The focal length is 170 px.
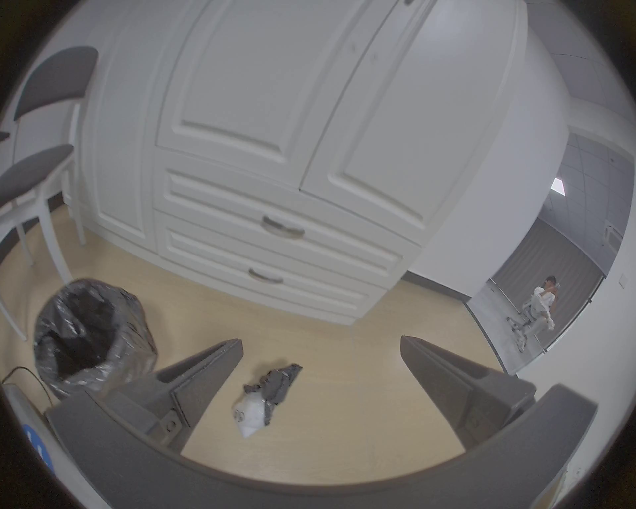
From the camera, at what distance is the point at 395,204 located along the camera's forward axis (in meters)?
0.394

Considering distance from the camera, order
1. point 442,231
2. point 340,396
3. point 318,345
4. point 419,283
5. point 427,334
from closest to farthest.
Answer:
point 340,396
point 318,345
point 427,334
point 442,231
point 419,283

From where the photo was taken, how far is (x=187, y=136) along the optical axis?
0.285 metres

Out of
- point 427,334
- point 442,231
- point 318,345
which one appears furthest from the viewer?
point 442,231

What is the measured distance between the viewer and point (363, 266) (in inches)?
19.47

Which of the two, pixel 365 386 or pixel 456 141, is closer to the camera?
pixel 456 141

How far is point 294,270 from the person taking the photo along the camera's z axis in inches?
19.90

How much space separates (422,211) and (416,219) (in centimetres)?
2.8

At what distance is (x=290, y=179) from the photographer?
1.178 feet

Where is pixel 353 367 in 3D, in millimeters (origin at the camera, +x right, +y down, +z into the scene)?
(132, 410, 549)

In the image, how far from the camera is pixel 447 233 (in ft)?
3.327

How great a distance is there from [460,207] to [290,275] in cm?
114.5

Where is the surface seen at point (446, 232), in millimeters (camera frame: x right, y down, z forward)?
(890, -156, 1006)

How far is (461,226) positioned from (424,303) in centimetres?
62.4

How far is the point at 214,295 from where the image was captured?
55.4 cm

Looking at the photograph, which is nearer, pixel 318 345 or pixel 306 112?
pixel 306 112

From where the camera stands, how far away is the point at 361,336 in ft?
2.249

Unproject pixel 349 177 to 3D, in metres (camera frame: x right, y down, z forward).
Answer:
(0.072, -0.171, 0.358)

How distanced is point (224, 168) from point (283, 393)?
1.792 ft

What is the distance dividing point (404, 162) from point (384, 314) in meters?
0.765

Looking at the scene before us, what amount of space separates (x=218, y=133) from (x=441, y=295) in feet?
6.294

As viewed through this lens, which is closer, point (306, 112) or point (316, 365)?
point (306, 112)

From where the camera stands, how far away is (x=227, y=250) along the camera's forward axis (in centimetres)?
46.4
